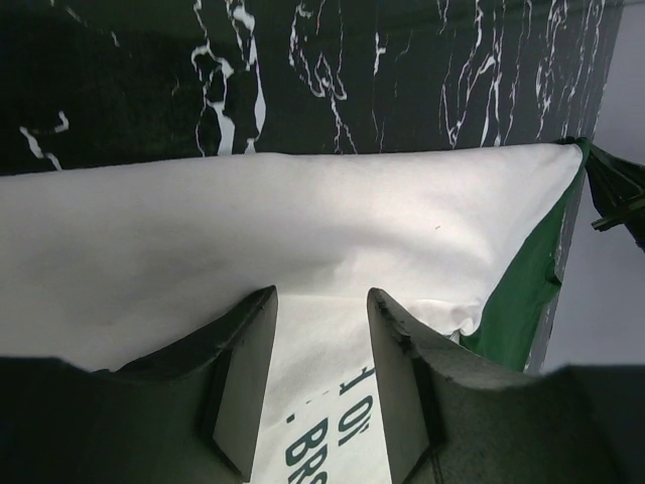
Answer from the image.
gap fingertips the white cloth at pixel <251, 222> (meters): 0.04
